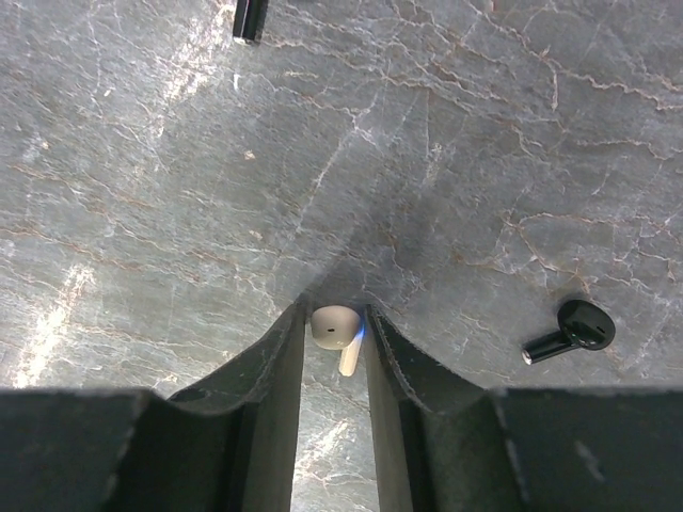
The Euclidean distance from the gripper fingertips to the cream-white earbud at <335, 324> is 0.4cm.
